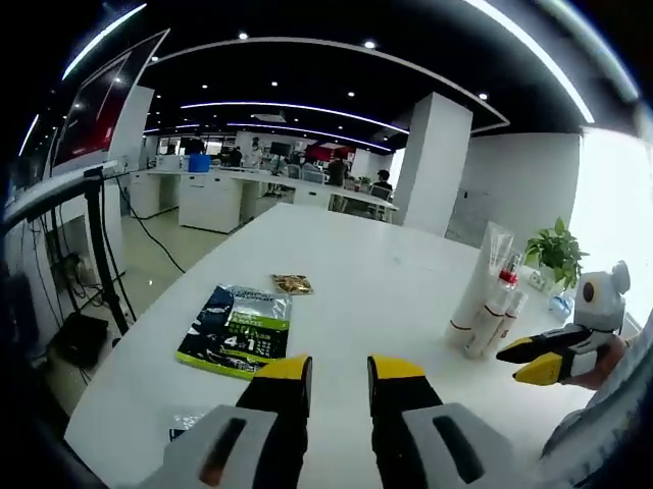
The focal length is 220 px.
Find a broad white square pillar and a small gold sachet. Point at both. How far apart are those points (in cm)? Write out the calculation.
Broad white square pillar: pixel (431, 163), depth ≈ 243.8 cm
Small gold sachet: pixel (293, 284), depth ≈ 35.1 cm
Gap in the image plane ≈ 183.7 cm
Depth gap = 243.8 − 35.1 = 208.7 cm
Distance = √(gap in the image plane² + depth gap²) = √(183.7² + 208.7²) = 278.0 cm
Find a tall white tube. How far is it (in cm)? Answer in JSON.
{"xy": [475, 290], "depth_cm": 24.7}
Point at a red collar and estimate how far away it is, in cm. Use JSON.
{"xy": [508, 276], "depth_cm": 23.9}
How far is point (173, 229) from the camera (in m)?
2.22
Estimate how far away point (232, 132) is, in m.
4.39
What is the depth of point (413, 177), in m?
2.58
